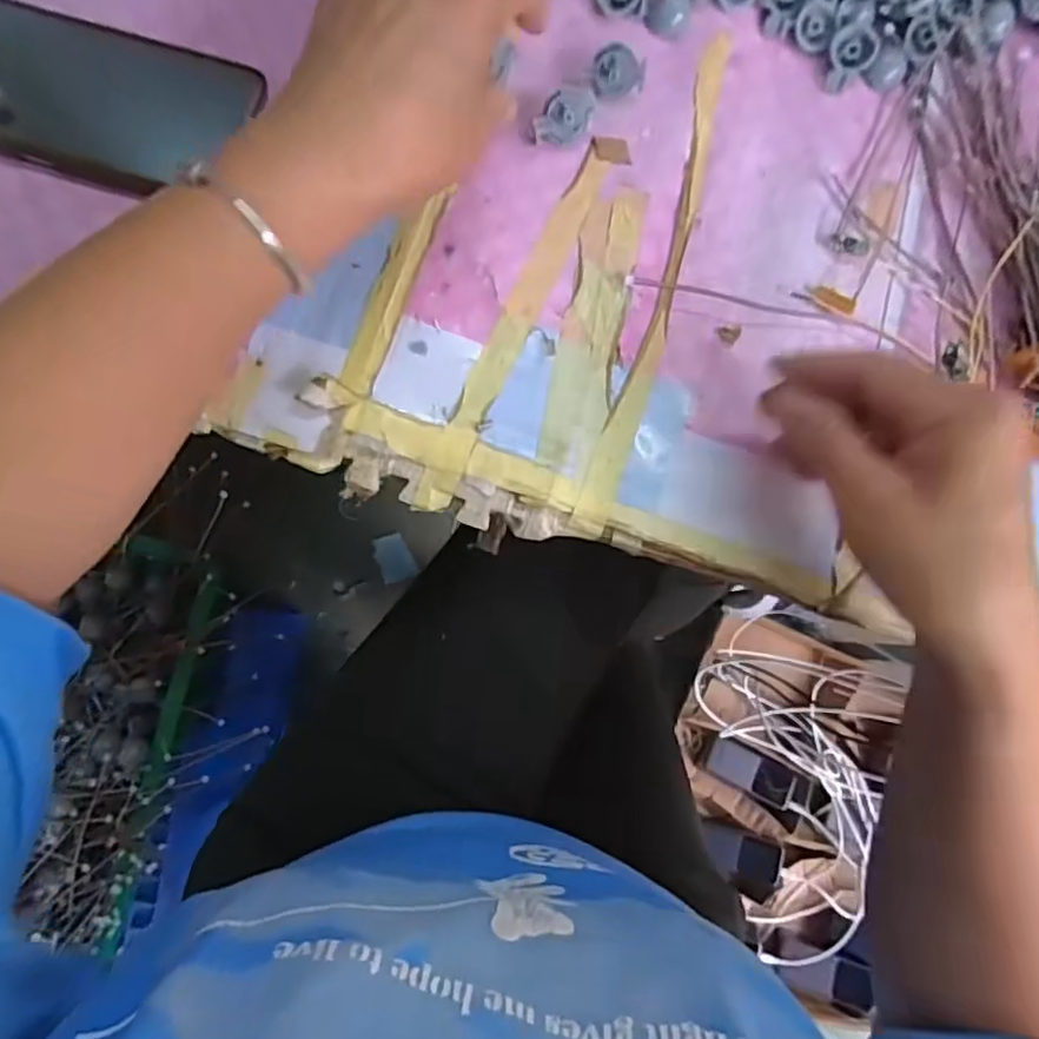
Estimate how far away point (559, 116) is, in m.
0.344
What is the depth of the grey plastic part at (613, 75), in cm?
35.7
